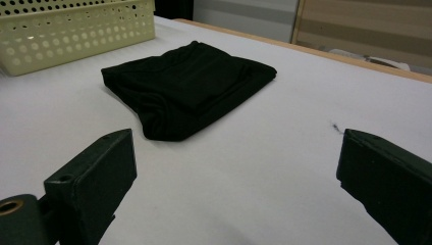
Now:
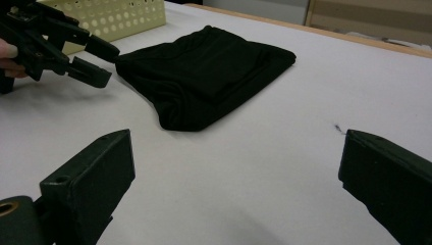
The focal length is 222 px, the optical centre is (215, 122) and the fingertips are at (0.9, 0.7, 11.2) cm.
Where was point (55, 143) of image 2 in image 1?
[38, 152]
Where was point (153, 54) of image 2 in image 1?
[140, 67]
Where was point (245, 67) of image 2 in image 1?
[227, 81]
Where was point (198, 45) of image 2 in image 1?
[184, 59]
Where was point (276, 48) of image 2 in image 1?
[258, 63]
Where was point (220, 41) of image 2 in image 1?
[205, 56]
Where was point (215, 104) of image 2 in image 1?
[197, 116]
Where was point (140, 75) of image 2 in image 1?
[126, 86]
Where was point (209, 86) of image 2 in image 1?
[192, 98]
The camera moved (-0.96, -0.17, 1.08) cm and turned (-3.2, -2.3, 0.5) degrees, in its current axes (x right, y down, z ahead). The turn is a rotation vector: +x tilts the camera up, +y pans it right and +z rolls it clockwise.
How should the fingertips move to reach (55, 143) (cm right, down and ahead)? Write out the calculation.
Match in image 1: (38, 152)
Lens distortion: small
Without the rotation = (38, 152) rotated by (3.2, 2.3, -0.5) degrees = (53, 140)
Shift in y = 140 − 143 = -3 px, too small to triangulate
Depth ≈ 20.4 cm
Right of the camera ≈ -14.9 cm
Down from the camera ≈ 2.0 cm
Offset = (right, down, depth) − fingertips = (-14.9, 2.0, 20.4) − (0.9, 0.7, 11.2) = (-15.8, 1.3, 9.2) cm
Between the fingers? no
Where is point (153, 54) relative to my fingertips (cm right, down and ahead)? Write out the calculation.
Match in image 1: (140, 67)
Lens distortion: small
Without the rotation = (140, 67) rotated by (3.2, 2.3, -0.5) degrees = (148, 55)
Shift in x = 148 − 153 = -5 px, too small to triangulate
Depth ≈ 31.3 cm
Right of the camera = (x − centre x) × depth / focal length = (153 − 215) × 31.3 / 222 = -8.7 cm
Down from the camera = (y − centre y) × depth / focal length = (54 − 122) × 31.3 / 222 = -9.6 cm
Offset = (right, down, depth) − fingertips = (-8.7, -9.6, 31.3) − (0.9, 0.7, 11.2) = (-9.6, -10.3, 20.1) cm
Between the fingers? no
